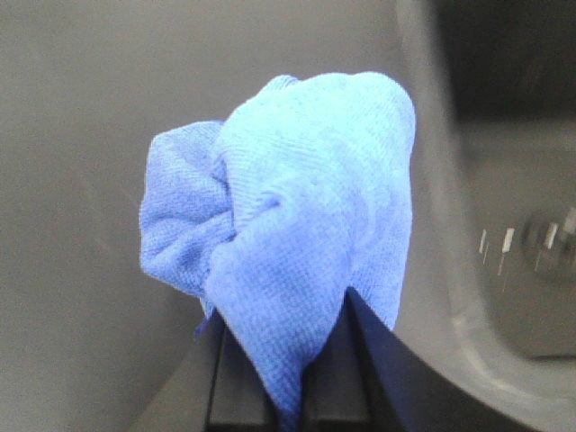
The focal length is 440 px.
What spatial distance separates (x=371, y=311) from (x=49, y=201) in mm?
346

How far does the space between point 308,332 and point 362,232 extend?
0.115 ft

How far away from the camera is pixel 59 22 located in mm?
483

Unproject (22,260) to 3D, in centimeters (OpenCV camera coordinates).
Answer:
(-20.3, 4.6, 34.3)

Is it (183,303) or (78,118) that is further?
(78,118)

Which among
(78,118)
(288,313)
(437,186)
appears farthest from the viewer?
(78,118)

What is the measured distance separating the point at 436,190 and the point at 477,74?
168 millimetres

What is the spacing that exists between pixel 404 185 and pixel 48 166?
35.1 centimetres

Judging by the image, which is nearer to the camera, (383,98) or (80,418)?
(383,98)

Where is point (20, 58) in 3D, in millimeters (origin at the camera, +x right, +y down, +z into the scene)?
(-273, -146, 457)

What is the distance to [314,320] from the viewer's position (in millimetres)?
90

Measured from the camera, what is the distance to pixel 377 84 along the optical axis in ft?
0.44

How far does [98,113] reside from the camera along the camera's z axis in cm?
41.8

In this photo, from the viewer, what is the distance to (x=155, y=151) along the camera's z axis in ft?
0.43

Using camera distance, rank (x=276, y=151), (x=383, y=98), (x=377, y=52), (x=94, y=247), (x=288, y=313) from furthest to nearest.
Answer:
(x=377, y=52) > (x=94, y=247) > (x=383, y=98) > (x=276, y=151) > (x=288, y=313)

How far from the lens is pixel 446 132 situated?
41.2 cm

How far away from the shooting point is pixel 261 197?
9.8 centimetres

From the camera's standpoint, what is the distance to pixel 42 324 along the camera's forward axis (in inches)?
12.55

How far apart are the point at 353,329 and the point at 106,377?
0.26 meters

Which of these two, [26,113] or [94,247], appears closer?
[94,247]

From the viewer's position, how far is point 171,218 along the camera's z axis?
120mm

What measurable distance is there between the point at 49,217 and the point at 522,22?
527 mm

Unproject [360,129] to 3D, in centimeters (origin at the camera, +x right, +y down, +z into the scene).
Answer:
(2.0, -1.9, 12.0)
